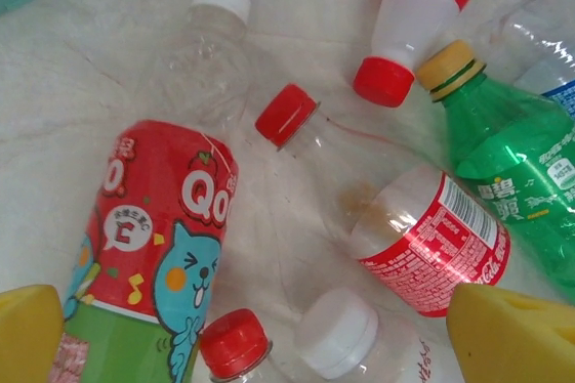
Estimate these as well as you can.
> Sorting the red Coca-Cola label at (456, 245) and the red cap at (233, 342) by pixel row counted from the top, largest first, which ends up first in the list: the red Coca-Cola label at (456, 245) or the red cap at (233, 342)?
The red cap.
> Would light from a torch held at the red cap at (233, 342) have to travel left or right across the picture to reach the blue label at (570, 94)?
Right.
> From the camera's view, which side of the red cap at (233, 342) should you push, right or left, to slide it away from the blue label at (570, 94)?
Right.
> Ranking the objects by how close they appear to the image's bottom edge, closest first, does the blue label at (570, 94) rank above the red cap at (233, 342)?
No.
